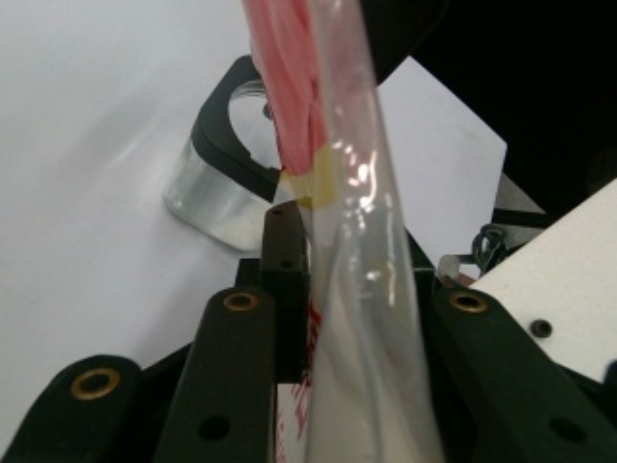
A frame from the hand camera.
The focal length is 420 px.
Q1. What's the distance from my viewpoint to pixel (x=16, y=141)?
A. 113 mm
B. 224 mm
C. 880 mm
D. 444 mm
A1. B

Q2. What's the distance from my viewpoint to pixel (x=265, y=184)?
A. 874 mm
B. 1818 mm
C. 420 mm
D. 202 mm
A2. D

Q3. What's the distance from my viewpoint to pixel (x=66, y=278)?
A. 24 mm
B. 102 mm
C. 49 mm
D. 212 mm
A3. D

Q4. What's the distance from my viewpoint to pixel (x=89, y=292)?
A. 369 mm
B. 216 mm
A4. B

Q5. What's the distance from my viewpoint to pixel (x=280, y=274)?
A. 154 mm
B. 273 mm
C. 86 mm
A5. C

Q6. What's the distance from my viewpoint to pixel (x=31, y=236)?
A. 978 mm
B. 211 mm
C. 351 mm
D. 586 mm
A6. B

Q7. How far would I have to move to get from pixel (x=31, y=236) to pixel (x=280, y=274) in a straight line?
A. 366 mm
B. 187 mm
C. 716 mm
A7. B

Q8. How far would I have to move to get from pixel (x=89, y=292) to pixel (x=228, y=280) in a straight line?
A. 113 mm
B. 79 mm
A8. B

